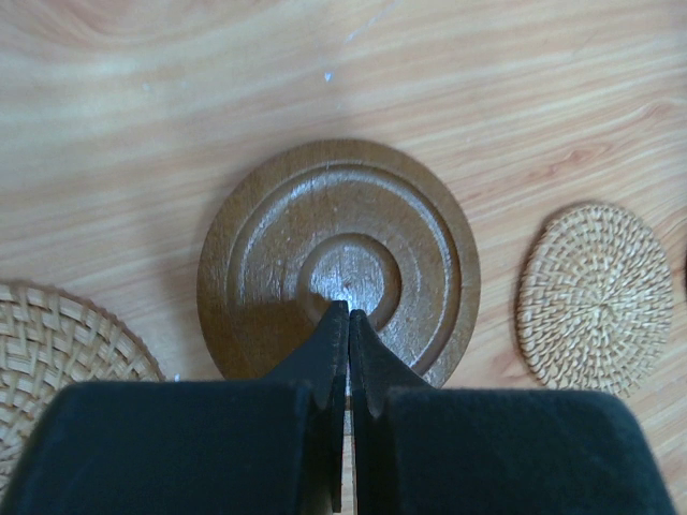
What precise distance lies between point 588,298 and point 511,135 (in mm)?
86

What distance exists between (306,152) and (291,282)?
1.86 inches

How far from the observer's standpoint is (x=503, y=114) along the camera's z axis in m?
0.187

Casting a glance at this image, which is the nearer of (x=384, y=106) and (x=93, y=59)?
(x=93, y=59)

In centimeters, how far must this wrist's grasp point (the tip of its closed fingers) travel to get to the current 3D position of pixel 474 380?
7.5

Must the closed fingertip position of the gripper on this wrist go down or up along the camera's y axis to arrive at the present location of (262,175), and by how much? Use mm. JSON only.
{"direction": "up", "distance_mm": 49}

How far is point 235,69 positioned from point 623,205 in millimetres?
194

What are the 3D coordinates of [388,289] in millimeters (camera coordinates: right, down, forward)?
(15, 11, 161)

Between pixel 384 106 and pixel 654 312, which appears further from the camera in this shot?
pixel 654 312

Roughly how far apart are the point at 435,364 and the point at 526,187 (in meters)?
0.091

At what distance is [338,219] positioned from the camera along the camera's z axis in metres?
0.155

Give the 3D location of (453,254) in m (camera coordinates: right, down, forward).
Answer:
(0.042, -0.003, 0.169)

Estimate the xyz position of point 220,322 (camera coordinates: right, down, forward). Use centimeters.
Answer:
(-4.5, 2.1, 14.7)

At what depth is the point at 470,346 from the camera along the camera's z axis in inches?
7.24

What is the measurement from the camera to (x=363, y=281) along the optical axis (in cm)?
15.8

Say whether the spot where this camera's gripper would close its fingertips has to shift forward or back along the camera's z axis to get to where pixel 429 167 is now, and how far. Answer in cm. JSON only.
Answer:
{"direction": "forward", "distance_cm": 2.6}

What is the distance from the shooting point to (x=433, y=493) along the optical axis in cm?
2.9

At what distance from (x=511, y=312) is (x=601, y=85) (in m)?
0.123

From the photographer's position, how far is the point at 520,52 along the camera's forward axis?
0.189 meters

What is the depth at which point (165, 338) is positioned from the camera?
14.4 centimetres

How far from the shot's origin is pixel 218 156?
0.148m

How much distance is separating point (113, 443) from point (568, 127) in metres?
0.221

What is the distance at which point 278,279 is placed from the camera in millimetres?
150

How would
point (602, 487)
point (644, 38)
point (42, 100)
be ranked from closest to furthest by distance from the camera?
point (602, 487)
point (42, 100)
point (644, 38)

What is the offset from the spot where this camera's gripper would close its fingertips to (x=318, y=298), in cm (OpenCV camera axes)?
(-1.1, -0.5, 0.4)

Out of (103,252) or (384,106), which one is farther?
(384,106)

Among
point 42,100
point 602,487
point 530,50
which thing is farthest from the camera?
point 530,50
